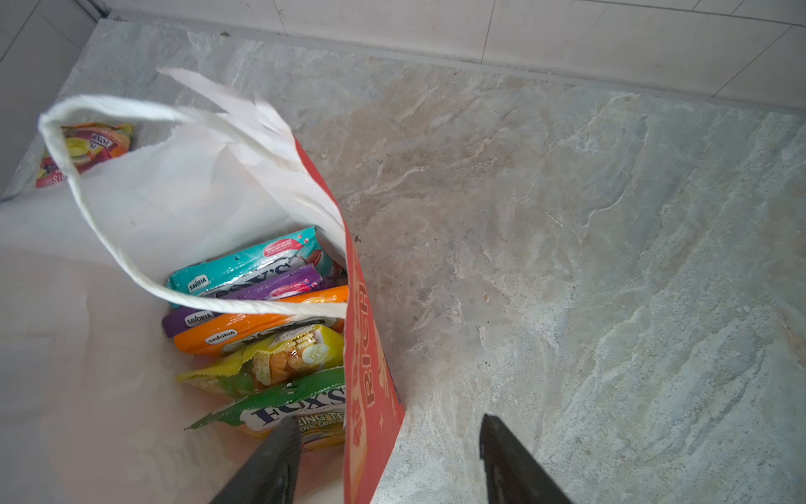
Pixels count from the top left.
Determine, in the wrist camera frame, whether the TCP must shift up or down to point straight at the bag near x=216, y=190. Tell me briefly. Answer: Up, as the camera sees it.
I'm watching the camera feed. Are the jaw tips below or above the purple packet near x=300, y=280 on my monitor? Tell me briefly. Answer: In the frame, the jaw tips are below the purple packet near x=300, y=280.
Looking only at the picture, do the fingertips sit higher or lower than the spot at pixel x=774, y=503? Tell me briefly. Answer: In the picture, the fingertips appear higher than the spot at pixel x=774, y=503.
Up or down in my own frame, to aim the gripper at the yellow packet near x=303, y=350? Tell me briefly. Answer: Move down.
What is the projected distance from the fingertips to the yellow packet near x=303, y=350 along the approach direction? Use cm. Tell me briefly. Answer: It's 11 centimetres.
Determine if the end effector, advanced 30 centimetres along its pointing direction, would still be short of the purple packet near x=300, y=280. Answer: no
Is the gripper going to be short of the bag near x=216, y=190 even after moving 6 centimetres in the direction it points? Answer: yes
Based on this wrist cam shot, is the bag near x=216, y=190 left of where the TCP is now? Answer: yes
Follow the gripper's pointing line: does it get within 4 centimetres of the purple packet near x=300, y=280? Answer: no
